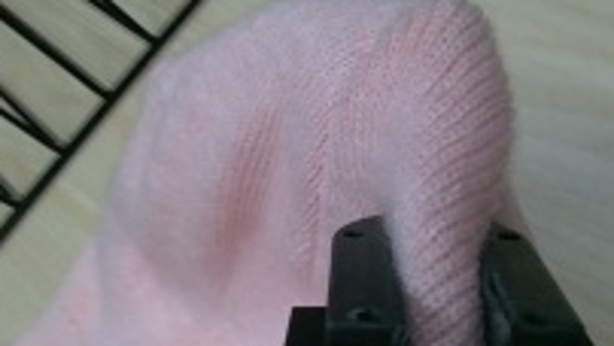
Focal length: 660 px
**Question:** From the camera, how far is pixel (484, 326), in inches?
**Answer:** The camera is 3.2 inches from pixel (484, 326).

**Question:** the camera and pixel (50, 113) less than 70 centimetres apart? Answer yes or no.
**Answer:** Yes

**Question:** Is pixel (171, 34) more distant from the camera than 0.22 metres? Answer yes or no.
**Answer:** Yes

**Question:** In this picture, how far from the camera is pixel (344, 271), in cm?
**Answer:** Its depth is about 8.4 centimetres.

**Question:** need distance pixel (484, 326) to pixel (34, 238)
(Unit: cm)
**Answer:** Looks like 24.8 centimetres.

